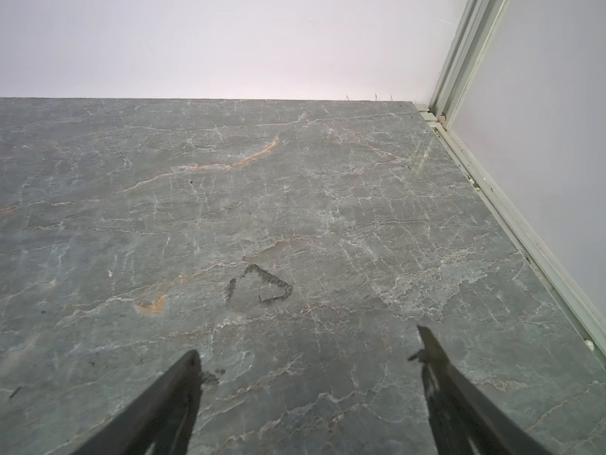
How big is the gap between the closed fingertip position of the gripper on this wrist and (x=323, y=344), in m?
0.083

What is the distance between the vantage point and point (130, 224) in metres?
0.231

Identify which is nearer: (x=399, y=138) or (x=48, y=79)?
(x=399, y=138)

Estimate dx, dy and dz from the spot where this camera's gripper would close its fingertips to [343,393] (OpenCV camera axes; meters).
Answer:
(0.022, 0.046, 0.061)

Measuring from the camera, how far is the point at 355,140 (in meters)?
0.324

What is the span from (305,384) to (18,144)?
1.292ft

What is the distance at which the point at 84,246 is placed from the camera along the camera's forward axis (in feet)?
0.710

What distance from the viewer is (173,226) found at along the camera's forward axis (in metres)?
0.231

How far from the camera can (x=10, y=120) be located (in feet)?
1.068

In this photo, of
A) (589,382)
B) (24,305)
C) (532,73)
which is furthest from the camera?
(532,73)

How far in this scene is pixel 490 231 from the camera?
0.237m

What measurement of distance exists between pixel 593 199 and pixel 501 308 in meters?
0.136

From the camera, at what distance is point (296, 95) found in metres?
0.399

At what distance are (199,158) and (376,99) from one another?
0.981 ft

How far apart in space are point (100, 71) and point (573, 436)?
0.584 meters

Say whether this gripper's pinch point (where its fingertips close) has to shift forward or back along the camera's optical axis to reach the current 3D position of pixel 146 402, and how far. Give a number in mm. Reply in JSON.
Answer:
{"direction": "back", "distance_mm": 26}

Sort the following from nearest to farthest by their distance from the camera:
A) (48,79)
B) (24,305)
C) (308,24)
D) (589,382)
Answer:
(589,382)
(24,305)
(308,24)
(48,79)

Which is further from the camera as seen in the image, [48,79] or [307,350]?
[48,79]

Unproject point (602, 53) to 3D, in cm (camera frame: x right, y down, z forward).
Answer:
(26.6, -14.5, 21.1)

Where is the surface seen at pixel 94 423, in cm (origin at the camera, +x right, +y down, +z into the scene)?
(-11.4, 10.0, 14.7)

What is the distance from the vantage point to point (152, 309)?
0.185m

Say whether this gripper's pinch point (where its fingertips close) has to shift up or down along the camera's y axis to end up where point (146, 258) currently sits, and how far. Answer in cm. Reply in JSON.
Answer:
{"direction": "up", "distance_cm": 2.5}

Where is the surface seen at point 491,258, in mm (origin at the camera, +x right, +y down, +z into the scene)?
(166, 25, 218)

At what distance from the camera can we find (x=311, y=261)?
21.2cm

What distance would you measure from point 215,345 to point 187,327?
0.024 meters

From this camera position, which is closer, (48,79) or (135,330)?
(135,330)

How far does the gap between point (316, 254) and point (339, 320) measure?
5.5 cm
